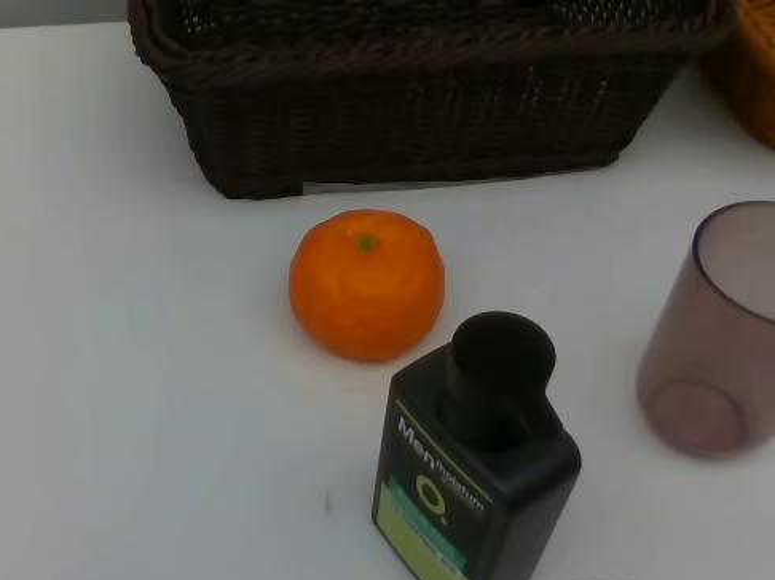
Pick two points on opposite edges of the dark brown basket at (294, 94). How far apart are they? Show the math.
Physical size ≈ 25.0 cm
Opposite edges: (173, 98), (657, 98)
Size in pixels = 657 − 173 = 484 px
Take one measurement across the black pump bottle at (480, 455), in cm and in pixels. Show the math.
Physical size ≈ 8.2 cm
Opposite edges: (411, 364), (546, 542)
Size in pixels = √((546 − 411)² + (542 − 364)²) = 223 px
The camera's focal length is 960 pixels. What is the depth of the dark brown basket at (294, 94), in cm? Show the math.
Distance = focal length × physical size / size in pixels = 960 × 25.0 / 484 = 49.6 cm
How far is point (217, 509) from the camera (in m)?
0.418
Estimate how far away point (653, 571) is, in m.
0.402
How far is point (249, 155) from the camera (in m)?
0.506
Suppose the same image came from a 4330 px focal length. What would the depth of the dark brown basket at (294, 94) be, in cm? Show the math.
Distance = focal length × physical size / size in pixels = 4330 × 25.0 / 484 = 223.7 cm
